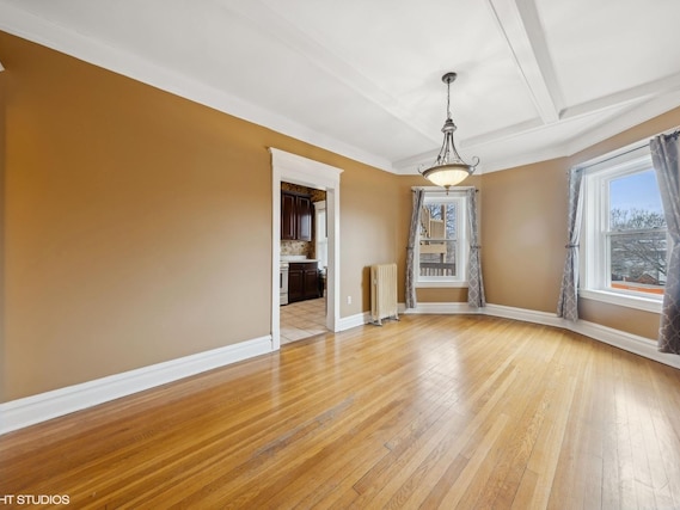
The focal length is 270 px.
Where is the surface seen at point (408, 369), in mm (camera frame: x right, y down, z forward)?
(687, 1133, 2604)

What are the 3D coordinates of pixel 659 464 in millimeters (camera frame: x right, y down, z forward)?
(1764, 1152, 1374)

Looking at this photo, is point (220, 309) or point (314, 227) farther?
point (314, 227)

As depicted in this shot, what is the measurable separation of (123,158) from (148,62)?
86cm

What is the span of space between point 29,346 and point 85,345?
0.28 metres

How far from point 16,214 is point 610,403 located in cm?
445

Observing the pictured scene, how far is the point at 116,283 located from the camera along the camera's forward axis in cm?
224

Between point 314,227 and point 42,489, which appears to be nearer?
point 42,489

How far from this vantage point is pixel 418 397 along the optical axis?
6.92 feet

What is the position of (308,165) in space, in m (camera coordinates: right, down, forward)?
(-0.38, -1.16, 3.48)

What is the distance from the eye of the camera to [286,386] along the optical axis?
7.73ft

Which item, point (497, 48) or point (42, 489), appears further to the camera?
point (497, 48)

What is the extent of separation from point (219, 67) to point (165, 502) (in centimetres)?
301

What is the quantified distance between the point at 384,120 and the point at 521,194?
2703 millimetres

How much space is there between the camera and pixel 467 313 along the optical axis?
15.3 feet

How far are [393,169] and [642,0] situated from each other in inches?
128

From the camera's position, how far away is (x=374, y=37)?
6.55 feet

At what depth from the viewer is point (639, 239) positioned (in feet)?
9.74

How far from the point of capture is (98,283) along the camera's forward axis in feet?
7.11

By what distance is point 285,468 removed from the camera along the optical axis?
4.81 ft

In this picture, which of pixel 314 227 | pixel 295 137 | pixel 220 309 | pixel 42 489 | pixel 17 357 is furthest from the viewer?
pixel 314 227

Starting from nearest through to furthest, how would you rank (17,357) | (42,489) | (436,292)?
(42,489)
(17,357)
(436,292)

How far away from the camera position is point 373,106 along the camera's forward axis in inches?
114
